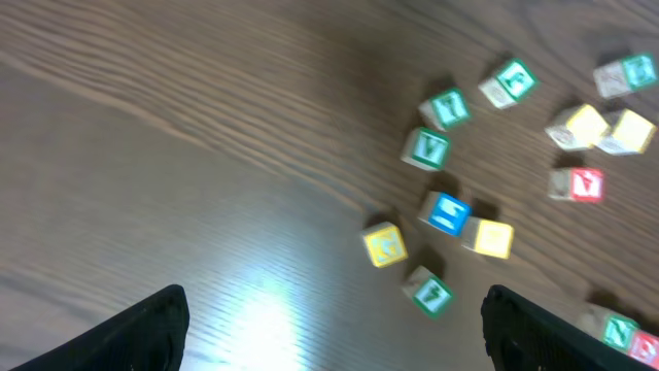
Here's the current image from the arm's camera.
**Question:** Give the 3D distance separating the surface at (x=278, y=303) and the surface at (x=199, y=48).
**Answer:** ~0.26 meters.

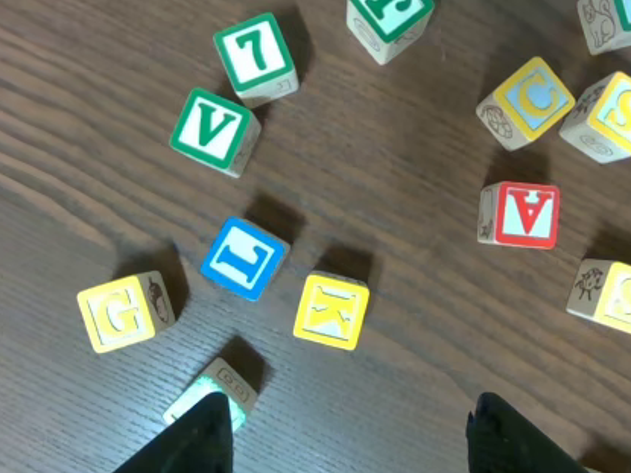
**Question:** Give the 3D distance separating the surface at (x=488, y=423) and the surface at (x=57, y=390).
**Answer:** ~0.25 meters.

